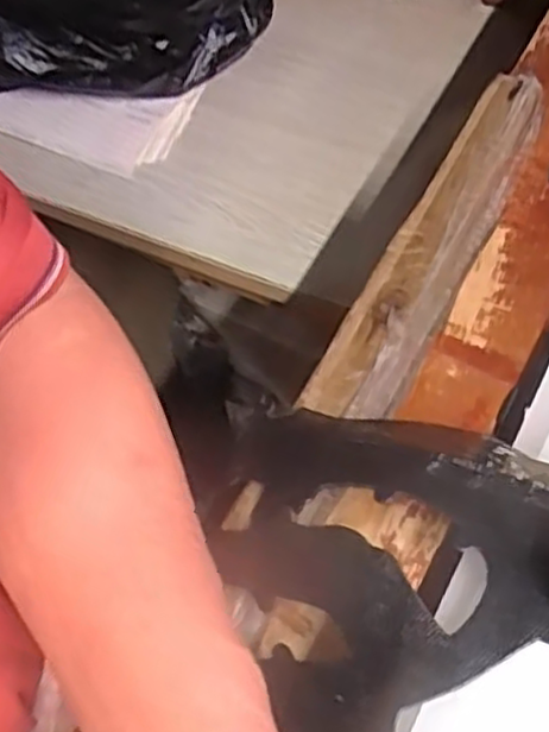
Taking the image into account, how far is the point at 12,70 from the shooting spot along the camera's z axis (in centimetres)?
85.9

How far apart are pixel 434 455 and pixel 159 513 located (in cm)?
13.9

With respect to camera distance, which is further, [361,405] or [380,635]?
[361,405]

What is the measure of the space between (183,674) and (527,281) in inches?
12.16

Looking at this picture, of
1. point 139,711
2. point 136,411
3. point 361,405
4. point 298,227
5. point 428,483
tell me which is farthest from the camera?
point 298,227

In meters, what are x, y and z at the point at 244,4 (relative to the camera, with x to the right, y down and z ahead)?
(-0.026, -0.346, 0.837)

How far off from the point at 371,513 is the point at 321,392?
67mm

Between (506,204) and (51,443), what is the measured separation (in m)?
0.315

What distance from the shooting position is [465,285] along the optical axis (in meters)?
0.471

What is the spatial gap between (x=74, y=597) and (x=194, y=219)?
0.544 metres

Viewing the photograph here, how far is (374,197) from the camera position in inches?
30.02

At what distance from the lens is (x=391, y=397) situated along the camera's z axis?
434 mm

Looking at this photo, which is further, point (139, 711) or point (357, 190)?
point (357, 190)

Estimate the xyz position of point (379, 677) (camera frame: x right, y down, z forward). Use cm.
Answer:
(4.2, 12.6, 32.7)

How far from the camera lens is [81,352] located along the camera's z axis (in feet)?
1.064

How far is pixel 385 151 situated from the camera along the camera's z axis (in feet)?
2.606

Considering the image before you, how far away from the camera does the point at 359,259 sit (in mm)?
720

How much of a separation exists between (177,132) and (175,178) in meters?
0.050

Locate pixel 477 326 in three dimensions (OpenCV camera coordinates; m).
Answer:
(0.113, -0.022, 0.456)

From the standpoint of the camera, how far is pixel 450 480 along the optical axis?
1.199 feet

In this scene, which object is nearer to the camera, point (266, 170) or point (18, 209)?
point (18, 209)

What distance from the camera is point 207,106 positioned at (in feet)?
2.808

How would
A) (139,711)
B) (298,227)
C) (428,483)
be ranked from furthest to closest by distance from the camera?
1. (298,227)
2. (428,483)
3. (139,711)
